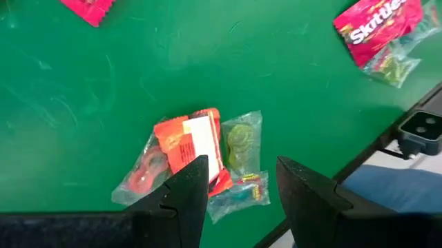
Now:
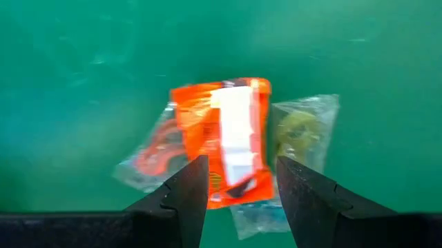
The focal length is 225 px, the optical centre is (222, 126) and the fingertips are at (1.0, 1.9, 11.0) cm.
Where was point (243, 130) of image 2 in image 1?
[209, 144]
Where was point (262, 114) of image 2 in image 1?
[217, 132]
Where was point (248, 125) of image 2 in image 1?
[212, 140]
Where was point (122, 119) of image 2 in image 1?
[114, 153]
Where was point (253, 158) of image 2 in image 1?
[218, 162]
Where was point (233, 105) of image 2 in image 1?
[200, 129]
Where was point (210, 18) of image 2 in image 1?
[172, 74]
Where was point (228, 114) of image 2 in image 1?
[197, 136]
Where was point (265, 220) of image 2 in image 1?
[229, 204]
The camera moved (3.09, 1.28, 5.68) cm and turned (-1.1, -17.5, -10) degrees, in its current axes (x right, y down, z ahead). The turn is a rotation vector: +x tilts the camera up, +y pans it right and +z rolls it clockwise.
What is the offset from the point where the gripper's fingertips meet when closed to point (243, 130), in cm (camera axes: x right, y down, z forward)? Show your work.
Same point in image 1: (209, 144)
Lens distortion: small
Corrected for the turn = (209, 144) rotated by (1.1, 17.5, 10) degrees = (276, 144)
Shift in x = 276 - 243 = 33 px
Pixels from centre = 276 - 222 = 54 px
Depth = (focal length * move right - pixels from centre * move ahead) / shift = (225 * 3.09 - 54 * 5.68) / 33 = (695.25 - 306.72) / 33 = 388.53 / 33 = 11.8 cm
Right of the camera = (x - centre x) * depth / focal length = (243 - 222) * 11.8 / 225 = 1.1 cm
Down from the camera = (y - centre y) * depth / focal length = (130 - 126) * 11.8 / 225 = 0.2 cm
Offset = (right, down, depth) - fingertips = (1.1, 0.2, 11.8) - (1.0, 1.9, 11.0) = (0.1, -1.7, 0.8) cm
Is that point where the fingertips would close? maybe
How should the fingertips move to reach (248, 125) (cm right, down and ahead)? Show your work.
Same point in image 1: (212, 140)
Lens distortion: small
Corrected for the turn = (212, 140) rotated by (1.1, 17.5, 10) degrees = (280, 140)
Shift in x = 280 - 248 = 32 px
Pixels from centre = 280 - 222 = 58 px
Depth = (focal length * move right - pixels from centre * move ahead) / shift = (225 * 3.09 - 58 * 5.68) / 32 = (695.25 - 329.44) / 32 = 365.81 / 32 = 11.4 cm
Right of the camera = (x - centre x) * depth / focal length = (248 - 222) * 11.4 / 225 = 1.3 cm
Down from the camera = (y - centre y) * depth / focal length = (125 - 126) * 11.4 / 225 = -0.1 cm
Offset = (right, down, depth) - fingertips = (1.3, -0.1, 11.4) - (1.0, 1.9, 11.0) = (0.3, -2.0, 0.4) cm
Is that point where the fingertips would close? maybe
